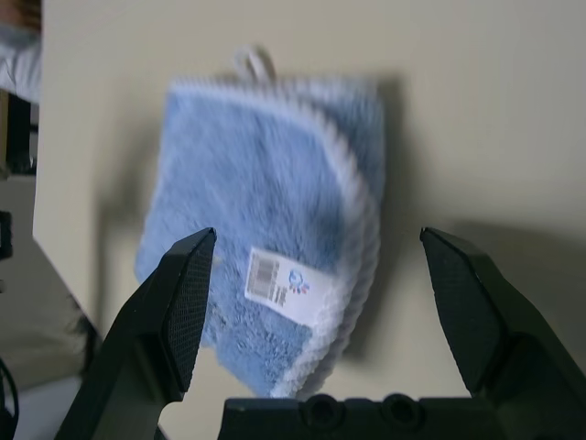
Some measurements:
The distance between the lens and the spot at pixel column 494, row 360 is 3 inches.
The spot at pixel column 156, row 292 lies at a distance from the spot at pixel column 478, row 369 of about 3 inches.
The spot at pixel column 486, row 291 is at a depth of 3 inches.
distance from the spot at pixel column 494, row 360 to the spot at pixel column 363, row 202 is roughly 3 inches
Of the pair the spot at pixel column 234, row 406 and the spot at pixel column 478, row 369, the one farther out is the spot at pixel column 478, row 369.
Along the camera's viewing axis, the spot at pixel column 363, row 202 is 6 inches out.
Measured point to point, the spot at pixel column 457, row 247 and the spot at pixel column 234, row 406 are 3 inches apart.
